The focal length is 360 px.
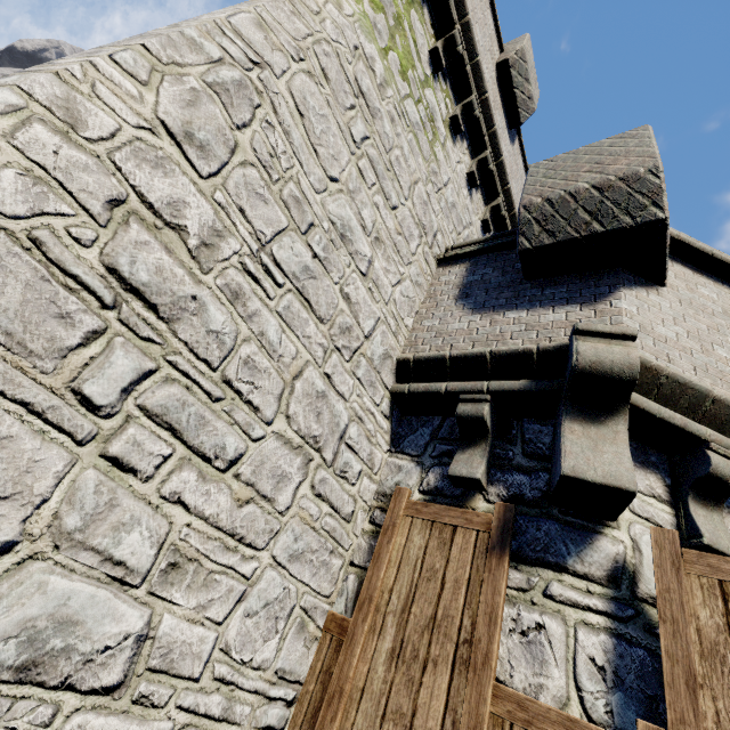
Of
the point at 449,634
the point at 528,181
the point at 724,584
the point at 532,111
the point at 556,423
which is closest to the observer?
the point at 724,584

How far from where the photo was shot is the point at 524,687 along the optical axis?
237 cm

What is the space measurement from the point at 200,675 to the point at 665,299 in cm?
519

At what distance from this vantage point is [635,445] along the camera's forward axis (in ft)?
10.9

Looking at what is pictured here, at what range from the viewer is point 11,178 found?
1.72m

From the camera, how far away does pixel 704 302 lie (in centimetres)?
401

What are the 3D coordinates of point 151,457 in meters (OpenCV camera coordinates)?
(-1.24, 0.54, 2.12)

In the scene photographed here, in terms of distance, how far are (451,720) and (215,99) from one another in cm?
454

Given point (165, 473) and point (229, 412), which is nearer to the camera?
point (165, 473)

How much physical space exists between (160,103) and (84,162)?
73cm

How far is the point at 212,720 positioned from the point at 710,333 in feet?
17.6

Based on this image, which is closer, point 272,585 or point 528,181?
point 272,585

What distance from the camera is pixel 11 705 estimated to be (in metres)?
1.60

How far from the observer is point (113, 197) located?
80.1 inches

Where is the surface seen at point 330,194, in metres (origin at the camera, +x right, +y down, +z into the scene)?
(-0.34, -1.68, 3.60)

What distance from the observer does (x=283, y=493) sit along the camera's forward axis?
290 centimetres

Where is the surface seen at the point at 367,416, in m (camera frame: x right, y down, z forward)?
(0.03, 0.56, 3.90)

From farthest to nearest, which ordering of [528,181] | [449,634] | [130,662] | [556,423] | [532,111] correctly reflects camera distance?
[532,111], [528,181], [556,423], [449,634], [130,662]

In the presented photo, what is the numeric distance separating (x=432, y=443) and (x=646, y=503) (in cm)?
189

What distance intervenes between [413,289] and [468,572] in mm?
3352

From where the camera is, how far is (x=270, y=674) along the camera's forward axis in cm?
271

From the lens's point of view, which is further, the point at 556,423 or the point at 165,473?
the point at 556,423

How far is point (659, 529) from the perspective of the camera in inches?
99.9
